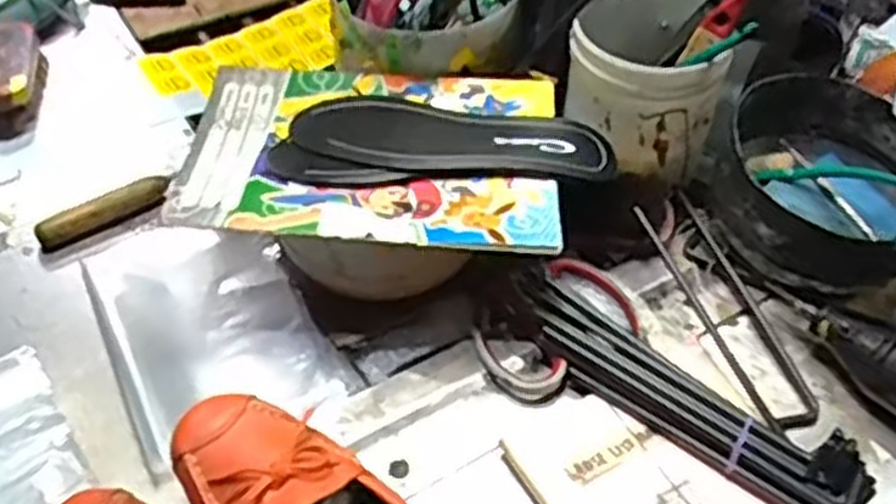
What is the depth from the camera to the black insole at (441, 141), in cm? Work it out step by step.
Edge pixels: (267, 154), (615, 154)
True size parallel to the image plane: about 23.9 cm
Apparent size = 615 - 267 = 348 px
Focal length: about 920 px
Distance from the camera = focal length * true size / apparent size = 920 * 23.9 / 348 = 63.2 cm
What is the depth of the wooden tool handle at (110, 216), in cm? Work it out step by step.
Edge pixels: (37, 239), (170, 183)
True size parallel to the image plane: about 10.7 cm
Apparent size = sqrt((170 - 37)^2 + (239 - 183)^2) = 144 px
Distance from the camera = focal length * true size / apparent size = 920 * 10.7 / 144 = 68.4 cm
